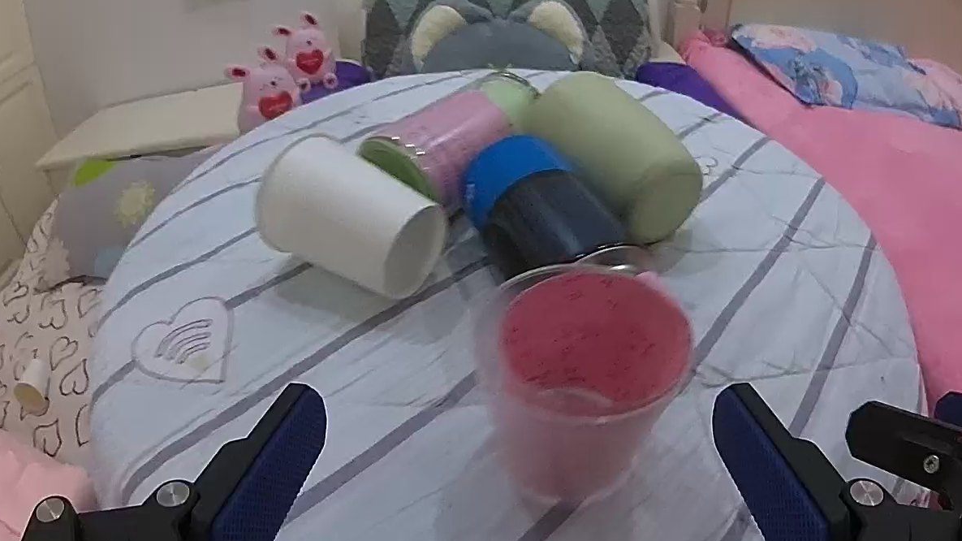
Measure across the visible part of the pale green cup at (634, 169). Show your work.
Real size ~ 12.1 cm
Opposite edges: (548, 85), (686, 219)
Size in the image = sqrt((686 - 548)**2 + (219 - 85)**2) = 192 px
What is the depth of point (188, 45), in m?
1.218
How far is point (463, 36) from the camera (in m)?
0.953
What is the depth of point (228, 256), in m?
0.279
